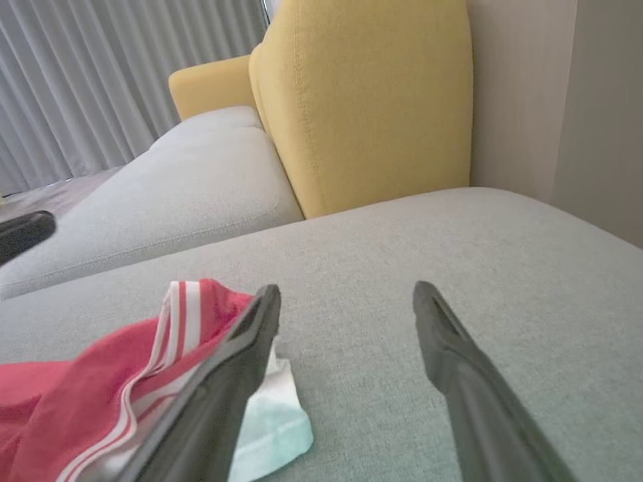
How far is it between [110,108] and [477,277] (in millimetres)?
4001

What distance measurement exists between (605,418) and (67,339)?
0.396 meters

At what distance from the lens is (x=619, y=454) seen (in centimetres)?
13.3

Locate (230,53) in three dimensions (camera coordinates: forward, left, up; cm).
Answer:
(338.5, 87.9, 182.5)

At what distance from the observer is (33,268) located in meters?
0.589

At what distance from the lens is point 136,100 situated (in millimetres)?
3385

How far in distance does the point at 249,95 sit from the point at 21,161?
2.527m

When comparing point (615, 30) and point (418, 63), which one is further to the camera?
point (418, 63)

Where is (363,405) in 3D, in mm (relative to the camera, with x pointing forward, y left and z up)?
(185, -24, -97)

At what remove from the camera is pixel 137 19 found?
10.270 feet

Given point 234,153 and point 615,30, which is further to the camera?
point 234,153

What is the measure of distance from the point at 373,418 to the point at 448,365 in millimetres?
123

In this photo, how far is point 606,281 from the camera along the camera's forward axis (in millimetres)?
232

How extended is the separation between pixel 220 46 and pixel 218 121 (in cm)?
187.5

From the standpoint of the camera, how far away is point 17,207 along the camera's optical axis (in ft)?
9.197

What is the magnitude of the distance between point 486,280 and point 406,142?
1.118 feet

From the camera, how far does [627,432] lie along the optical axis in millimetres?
140

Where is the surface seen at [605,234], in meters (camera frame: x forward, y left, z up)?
(0.295, -0.271, 0.007)

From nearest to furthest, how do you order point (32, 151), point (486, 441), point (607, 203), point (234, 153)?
1. point (486, 441)
2. point (607, 203)
3. point (234, 153)
4. point (32, 151)

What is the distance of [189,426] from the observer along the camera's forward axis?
6.1 centimetres

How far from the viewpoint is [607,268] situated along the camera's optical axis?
245 mm

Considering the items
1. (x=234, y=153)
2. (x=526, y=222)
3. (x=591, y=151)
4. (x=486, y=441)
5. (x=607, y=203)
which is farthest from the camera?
(x=234, y=153)

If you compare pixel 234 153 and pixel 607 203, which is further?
pixel 234 153
